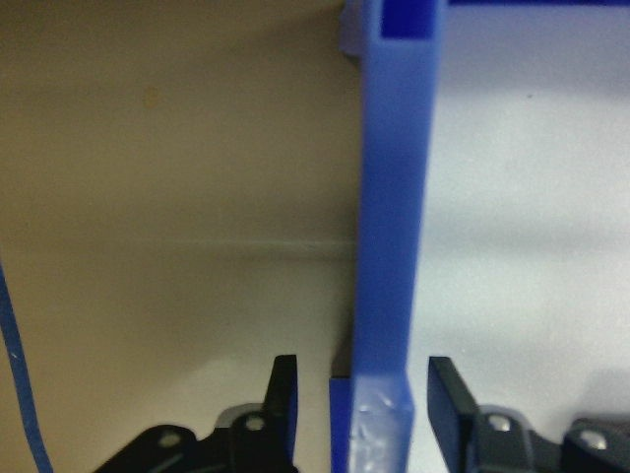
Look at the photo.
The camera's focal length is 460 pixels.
camera-to-spot at x=220, y=299 distance (cm):
23.5
measured distance the spot at x=92, y=205 to the spot at x=289, y=155 (cm):
9.8
the spot at x=55, y=39 depth estimate (cm):
19.2
depth of the spot at x=560, y=84 (cm):
20.2
